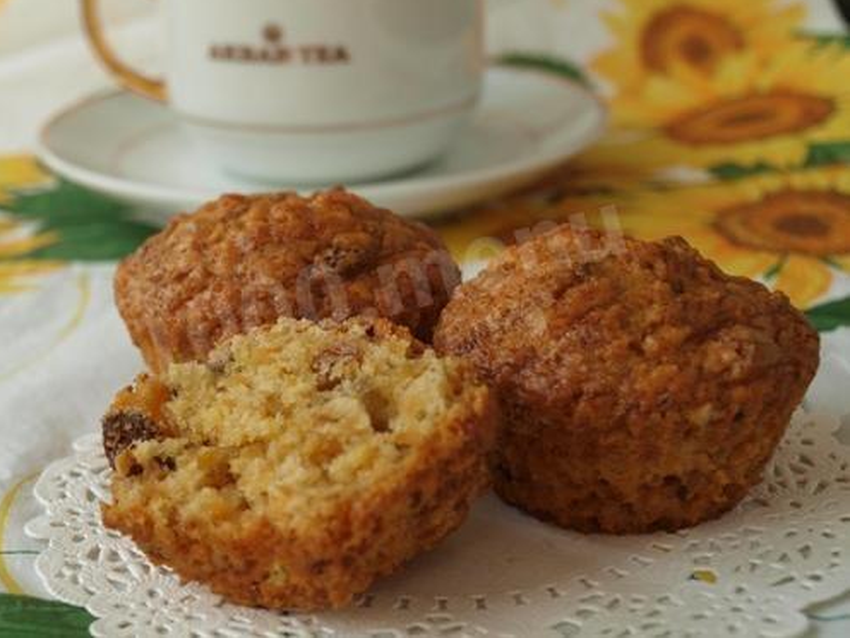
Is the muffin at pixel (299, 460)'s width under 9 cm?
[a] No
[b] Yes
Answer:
b
